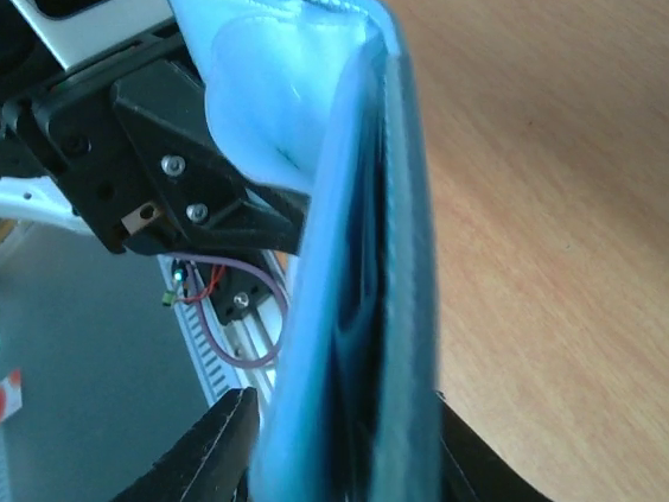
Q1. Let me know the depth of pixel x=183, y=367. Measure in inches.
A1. That's 18.7 inches.

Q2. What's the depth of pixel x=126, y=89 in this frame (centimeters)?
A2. Maybe 12.9 centimeters.

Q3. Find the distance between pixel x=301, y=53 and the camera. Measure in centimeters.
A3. I'd estimate 9.4 centimeters.

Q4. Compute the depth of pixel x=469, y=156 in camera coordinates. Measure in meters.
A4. The depth is 0.378 meters.

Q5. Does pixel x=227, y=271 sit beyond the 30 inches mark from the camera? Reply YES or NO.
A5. NO.

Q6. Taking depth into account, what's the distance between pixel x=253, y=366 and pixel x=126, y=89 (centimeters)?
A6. About 32.9 centimeters, straight-line.

